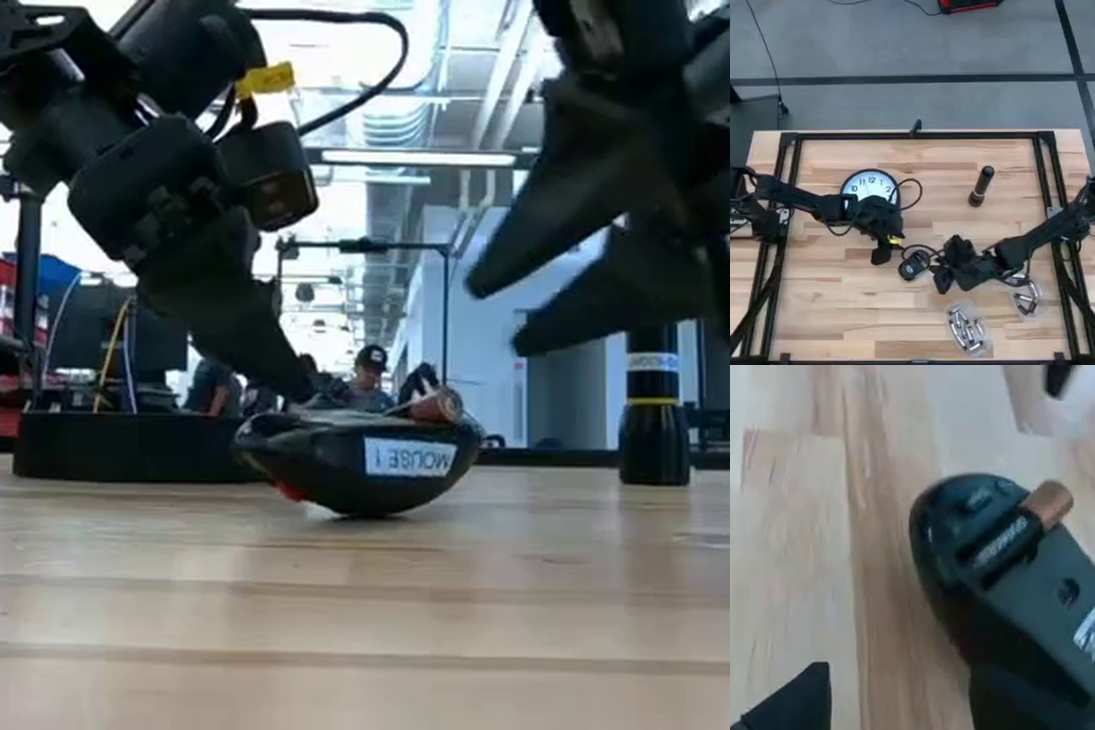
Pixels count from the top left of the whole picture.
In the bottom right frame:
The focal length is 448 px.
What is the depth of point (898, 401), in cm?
23.1
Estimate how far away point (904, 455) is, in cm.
21.6
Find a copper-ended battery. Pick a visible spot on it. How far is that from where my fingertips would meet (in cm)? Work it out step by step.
Where the fingertips would meet: pixel (905, 687), depth ≈ 11.0 cm
Copper-ended battery: pixel (1043, 502), depth ≈ 15.4 cm
Forward = object depth − fingertip depth = 15.4 − 11.0 = 4.4 cm
Right of the fingertips ≈ 5.2 cm
Down from the fingertips ≈ -5.6 cm
Distance = √(forward² + right² + down²) = √(4.4² + 5.2² + (-5.6)²) = 8.8 cm
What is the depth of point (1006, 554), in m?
0.147
